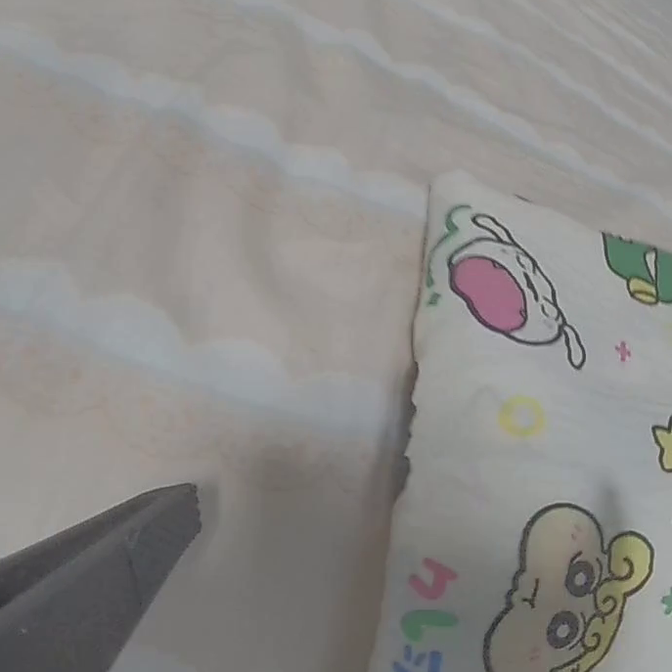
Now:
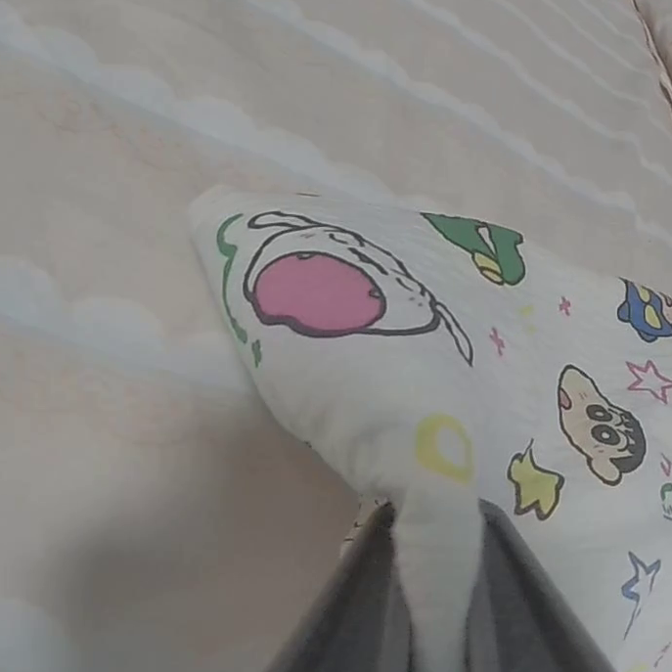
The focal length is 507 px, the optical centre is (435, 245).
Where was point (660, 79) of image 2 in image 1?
out of view
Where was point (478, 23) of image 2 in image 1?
out of view
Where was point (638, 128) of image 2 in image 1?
out of view
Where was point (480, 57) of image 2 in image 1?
out of view
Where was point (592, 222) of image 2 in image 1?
out of view
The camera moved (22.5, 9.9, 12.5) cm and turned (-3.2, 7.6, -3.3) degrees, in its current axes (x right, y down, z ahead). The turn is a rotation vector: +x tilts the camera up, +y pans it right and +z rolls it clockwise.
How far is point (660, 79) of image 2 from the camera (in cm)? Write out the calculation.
Same point in image 1: out of view, so can't triangulate
Depth by eye: about 54.1 cm
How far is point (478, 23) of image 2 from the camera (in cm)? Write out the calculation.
Same point in image 1: out of view, so can't triangulate
Depth by eye: about 31.5 cm
